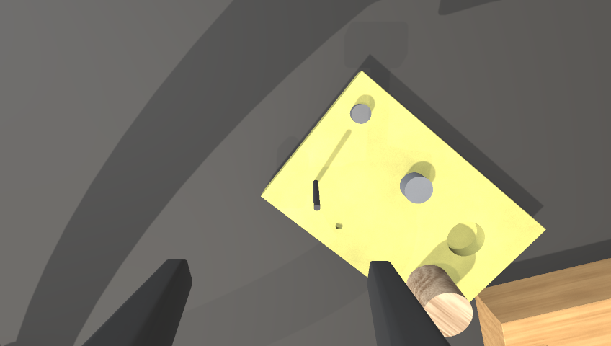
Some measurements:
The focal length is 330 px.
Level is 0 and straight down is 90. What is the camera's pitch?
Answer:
77 degrees
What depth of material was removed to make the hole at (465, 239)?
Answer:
0.6 inches
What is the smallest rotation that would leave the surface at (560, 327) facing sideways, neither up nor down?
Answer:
90 degrees
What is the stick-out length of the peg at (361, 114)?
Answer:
0.4 inches
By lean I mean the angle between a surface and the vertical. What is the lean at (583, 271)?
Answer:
0 degrees
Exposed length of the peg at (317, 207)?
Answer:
2.6 inches
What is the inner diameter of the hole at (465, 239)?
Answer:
1.3 inches
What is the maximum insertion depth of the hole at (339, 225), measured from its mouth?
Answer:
0.2 inches
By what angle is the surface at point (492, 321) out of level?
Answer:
90 degrees
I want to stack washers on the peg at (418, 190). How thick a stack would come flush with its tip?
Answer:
0.6 inches
